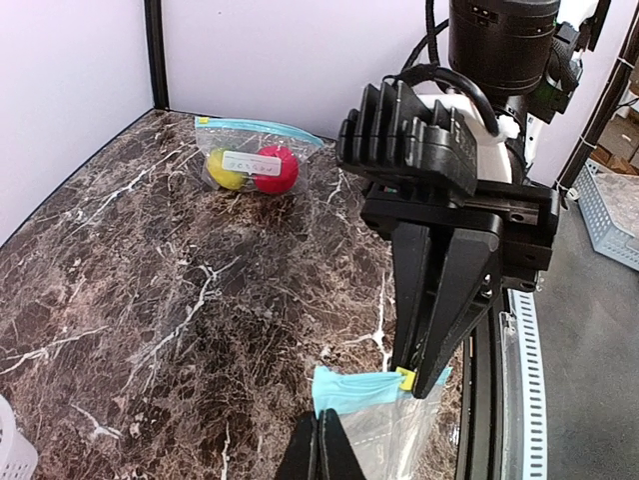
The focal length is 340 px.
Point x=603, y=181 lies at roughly 59.3cm from the camera.
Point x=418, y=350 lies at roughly 14.7cm from the camera.
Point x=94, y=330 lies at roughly 34.6cm from the camera.
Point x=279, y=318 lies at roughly 39.3cm from the camera.
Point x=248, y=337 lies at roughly 37.1cm from the camera.
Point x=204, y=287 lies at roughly 41.1cm from the camera.
